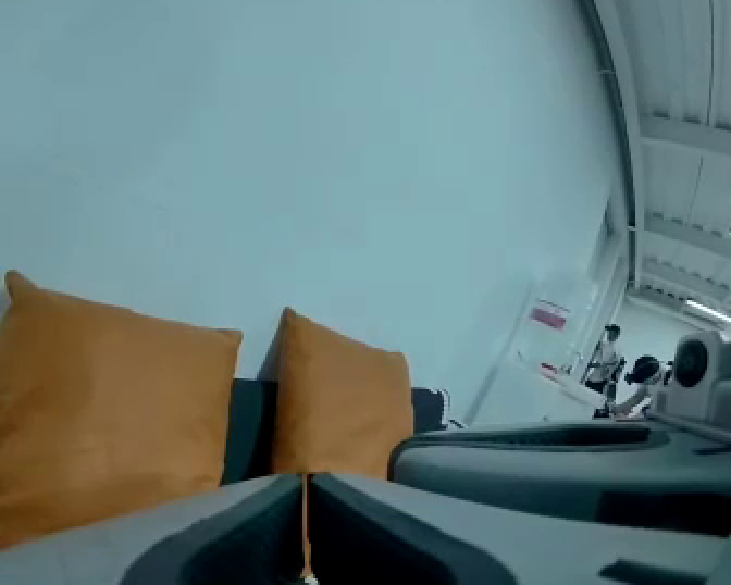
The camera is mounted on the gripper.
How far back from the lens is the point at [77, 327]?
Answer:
Roughly 31.5 centimetres
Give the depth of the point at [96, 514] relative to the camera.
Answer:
Roughly 24.9 centimetres
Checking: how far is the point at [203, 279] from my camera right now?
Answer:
Roughly 55.4 centimetres
